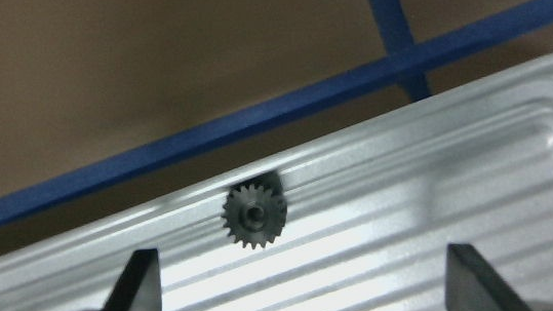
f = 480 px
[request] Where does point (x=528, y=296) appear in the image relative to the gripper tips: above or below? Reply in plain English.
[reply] Point (x=528, y=296) appears below the gripper tips in the image.
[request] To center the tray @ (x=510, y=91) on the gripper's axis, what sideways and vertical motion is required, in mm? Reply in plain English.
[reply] To center the tray @ (x=510, y=91) on the tool axis, the gripper moves 71 millimeters to the right and 55 millimeters up.
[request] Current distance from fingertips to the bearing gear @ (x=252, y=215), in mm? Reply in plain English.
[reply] From the fingertips, the distance to the bearing gear @ (x=252, y=215) comes to 21 millimeters.
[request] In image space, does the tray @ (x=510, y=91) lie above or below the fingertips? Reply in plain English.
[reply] In the photo, the tray @ (x=510, y=91) is above the fingertips.
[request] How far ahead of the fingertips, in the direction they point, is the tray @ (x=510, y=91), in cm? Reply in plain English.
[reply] Along the gripper's pointing direction, the tray @ (x=510, y=91) lies ahead of the fingertips by 0.7 centimeters.
